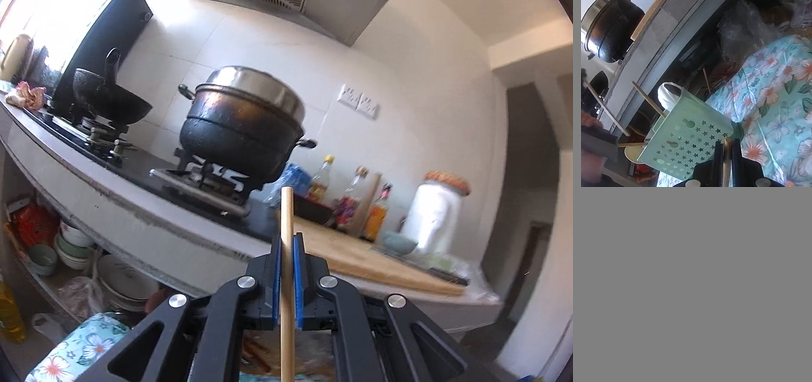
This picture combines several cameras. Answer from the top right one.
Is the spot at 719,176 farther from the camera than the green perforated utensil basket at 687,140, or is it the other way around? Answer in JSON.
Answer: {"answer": "green perforated utensil basket at 687,140"}
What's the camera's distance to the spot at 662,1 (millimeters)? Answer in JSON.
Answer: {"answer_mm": 396}
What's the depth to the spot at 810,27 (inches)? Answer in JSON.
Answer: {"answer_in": 19.9}
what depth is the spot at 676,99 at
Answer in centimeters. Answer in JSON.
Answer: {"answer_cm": 34.1}
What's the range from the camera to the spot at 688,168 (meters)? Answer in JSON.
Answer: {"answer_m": 0.385}
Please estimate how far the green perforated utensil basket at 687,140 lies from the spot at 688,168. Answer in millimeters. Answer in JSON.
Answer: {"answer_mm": 78}
